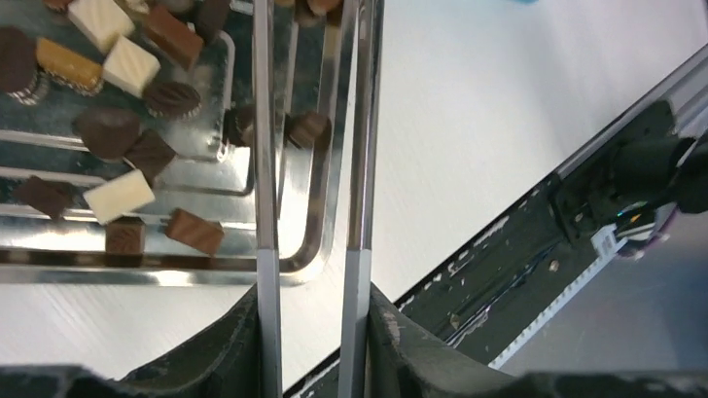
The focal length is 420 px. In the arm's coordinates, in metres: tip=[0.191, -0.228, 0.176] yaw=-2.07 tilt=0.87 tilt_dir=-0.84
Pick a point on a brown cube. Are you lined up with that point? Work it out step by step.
Brown cube: pixel (199, 233)
Going straight down, the gripper lands at: (230, 243)
Offset right in the image ≈ -0.023 m
Offset up in the image ≈ 0.009 m
Image right, in the arm's axes = (cos(yaw), sin(yaw)) = (cos(-2.07), sin(-2.07)) = (-0.479, -0.878)
Image up, in the arm's axes = (-sin(yaw), cos(yaw)) = (0.878, -0.479)
Move = offset right * image right + offset up * image up = -0.023 * (-0.479, -0.878) + 0.009 * (0.878, -0.479) = (0.019, 0.016) m
New position = tip + move = (0.191, -0.228) + (0.019, 0.016) = (0.210, -0.212) m
Length of the move = sqrt(0.019^2 + 0.016^2) = 0.025 m
Lined up (within 0.02 m)? 0.025 >= 0.02, so no
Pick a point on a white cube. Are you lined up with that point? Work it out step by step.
White cube: pixel (111, 24)
Going straight down, the gripper lands at: (230, 243)
Offset right in the image ≈ -0.072 m
Offset up in the image ≈ 0.134 m
Image right, in the arm's axes = (cos(yaw), sin(yaw)) = (cos(-2.07), sin(-2.07)) = (-0.479, -0.878)
Image up, in the arm's axes = (-sin(yaw), cos(yaw)) = (0.878, -0.479)
Move = offset right * image right + offset up * image up = -0.072 * (-0.479, -0.878) + 0.134 * (0.878, -0.479) = (0.152, -0.001) m
New position = tip + move = (0.191, -0.228) + (0.152, -0.001) = (0.343, -0.229) m
Length of the move = sqrt(0.152^2 + (-0.001)^2) = 0.152 m
Lined up (within 0.02 m)? 0.152 >= 0.02, so no
